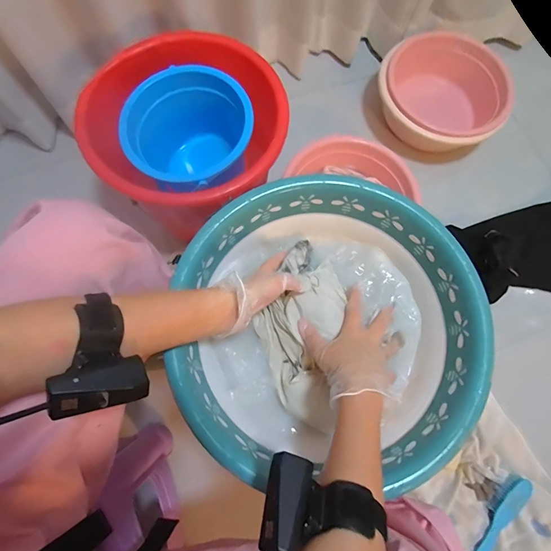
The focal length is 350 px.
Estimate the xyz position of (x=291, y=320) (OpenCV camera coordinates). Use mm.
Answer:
(21, 60, 461)

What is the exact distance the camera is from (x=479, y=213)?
2.939ft

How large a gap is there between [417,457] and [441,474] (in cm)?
39.7

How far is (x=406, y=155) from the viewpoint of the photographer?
947 mm

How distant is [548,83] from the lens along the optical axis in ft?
4.122

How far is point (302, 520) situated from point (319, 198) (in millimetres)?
355

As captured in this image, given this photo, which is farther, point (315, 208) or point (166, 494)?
point (166, 494)

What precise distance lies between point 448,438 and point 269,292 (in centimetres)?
24.9

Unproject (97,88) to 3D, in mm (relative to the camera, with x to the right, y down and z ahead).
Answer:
(-297, -312, 578)

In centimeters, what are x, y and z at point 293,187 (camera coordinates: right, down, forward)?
(2.3, -11.3, 44.2)

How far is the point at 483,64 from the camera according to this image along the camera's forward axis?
874mm

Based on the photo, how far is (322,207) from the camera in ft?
1.565

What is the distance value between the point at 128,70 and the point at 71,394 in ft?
1.876

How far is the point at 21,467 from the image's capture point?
0.323 m

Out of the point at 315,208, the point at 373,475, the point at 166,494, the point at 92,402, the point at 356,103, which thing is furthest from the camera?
the point at 356,103

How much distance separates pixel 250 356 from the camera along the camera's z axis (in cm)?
46.2

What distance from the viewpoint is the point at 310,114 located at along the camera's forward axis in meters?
0.991

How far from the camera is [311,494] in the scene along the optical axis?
0.291 meters

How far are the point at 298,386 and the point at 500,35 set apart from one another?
3.755 ft

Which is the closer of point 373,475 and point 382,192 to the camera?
point 373,475

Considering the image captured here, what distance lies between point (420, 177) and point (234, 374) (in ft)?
2.603

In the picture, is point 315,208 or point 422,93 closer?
point 315,208

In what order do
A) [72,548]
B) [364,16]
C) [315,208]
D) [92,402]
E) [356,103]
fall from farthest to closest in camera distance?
[356,103] → [364,16] → [315,208] → [72,548] → [92,402]
